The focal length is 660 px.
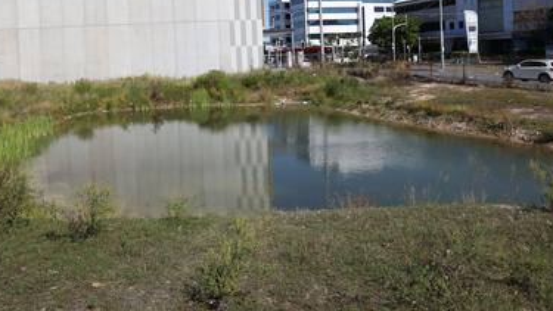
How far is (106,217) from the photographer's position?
9.92 meters

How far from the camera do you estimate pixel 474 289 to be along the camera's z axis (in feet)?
19.1

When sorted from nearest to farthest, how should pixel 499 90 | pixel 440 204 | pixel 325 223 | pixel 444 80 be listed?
pixel 325 223
pixel 440 204
pixel 499 90
pixel 444 80

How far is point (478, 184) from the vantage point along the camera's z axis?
15032 millimetres

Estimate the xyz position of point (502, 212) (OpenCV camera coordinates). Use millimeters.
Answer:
(3072, 776, 9105)

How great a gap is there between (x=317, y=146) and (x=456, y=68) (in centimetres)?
3608

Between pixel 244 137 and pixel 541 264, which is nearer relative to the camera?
pixel 541 264

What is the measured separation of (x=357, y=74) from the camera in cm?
4948

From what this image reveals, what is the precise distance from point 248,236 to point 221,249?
910 mm

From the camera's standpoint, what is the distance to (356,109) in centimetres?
3586

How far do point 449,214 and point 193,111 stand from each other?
3124 cm

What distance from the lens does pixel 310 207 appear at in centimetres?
1316

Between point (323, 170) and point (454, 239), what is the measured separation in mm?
11023

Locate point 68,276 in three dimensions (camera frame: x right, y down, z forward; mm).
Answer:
(-2018, 1169, 6489)

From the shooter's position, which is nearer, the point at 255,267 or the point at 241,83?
the point at 255,267

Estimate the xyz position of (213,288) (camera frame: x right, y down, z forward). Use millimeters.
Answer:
(-543, 1131, 5742)

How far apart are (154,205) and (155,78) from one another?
116 ft

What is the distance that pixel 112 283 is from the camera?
20.7 ft

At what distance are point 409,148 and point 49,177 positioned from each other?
11.2 m

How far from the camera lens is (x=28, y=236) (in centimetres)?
803

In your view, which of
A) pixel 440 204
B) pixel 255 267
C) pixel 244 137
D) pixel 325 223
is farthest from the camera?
pixel 244 137

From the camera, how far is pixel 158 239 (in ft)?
26.4
